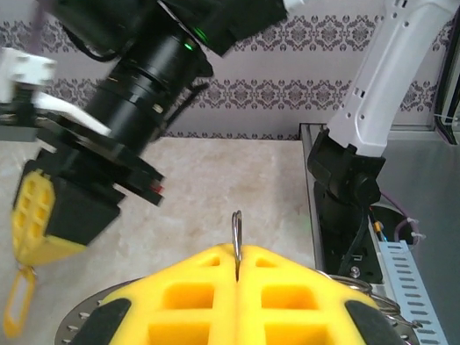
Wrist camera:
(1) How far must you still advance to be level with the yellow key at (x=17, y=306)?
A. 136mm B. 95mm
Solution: B
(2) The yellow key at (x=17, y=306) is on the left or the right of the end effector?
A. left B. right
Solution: A
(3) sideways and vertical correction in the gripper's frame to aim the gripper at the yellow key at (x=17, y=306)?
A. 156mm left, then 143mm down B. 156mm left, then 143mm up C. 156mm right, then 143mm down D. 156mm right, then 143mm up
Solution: A
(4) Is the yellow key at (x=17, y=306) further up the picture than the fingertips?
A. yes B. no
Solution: B
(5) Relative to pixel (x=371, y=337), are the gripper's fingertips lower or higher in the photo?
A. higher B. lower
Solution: A
